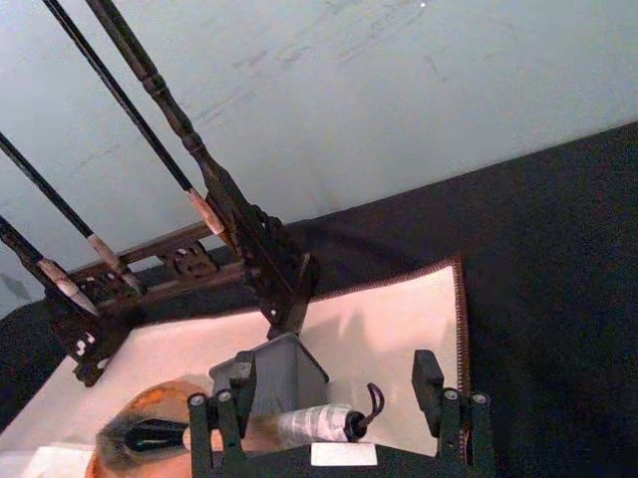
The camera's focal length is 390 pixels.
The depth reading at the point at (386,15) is 31.8 cm.
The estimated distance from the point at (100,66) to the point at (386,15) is 22.0 cm.
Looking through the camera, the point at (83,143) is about 49.4 cm away.
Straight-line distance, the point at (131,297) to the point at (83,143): 23.9 cm.
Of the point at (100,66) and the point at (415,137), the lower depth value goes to the point at (100,66).
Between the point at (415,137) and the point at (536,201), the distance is 12.8 cm.
